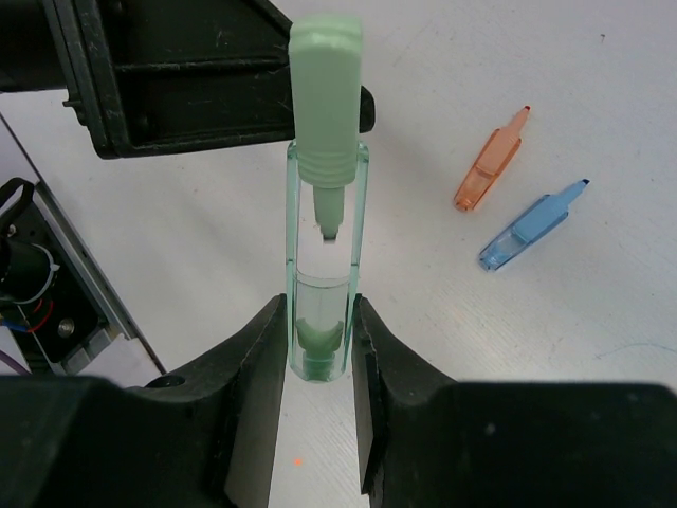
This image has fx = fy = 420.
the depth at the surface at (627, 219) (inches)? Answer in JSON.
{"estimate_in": 13.7}

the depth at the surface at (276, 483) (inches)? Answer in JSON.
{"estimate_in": 14.0}

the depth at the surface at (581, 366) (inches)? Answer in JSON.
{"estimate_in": 13.0}

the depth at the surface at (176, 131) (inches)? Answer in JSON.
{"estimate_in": 5.1}

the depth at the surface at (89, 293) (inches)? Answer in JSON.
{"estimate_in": 17.0}

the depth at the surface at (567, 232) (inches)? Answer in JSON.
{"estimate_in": 14.0}

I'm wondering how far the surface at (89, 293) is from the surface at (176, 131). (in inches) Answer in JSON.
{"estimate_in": 14.9}

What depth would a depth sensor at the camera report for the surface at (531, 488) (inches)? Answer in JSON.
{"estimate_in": 1.2}

